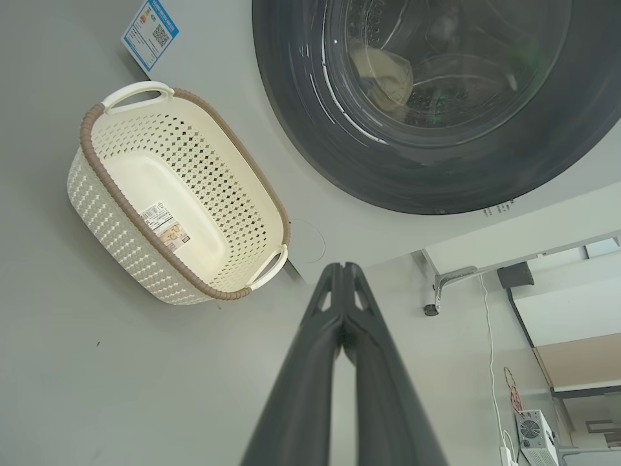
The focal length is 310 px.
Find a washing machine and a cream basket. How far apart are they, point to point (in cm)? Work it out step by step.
Washing machine: at (429, 115), depth ~ 51.6 cm
Cream basket: at (176, 202), depth ~ 56.6 cm
Offset across the image ~ 46.8 cm
Depth offset = 56.6 - 51.6 = 5.0 cm
Straight-line distance = sqrt(offset across the image**2 + depth offset**2) = sqrt(46.8**2 + 5.0**2) = 47.1 cm
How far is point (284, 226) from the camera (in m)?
0.565
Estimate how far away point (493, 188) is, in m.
0.464
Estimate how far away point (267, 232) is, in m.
0.578
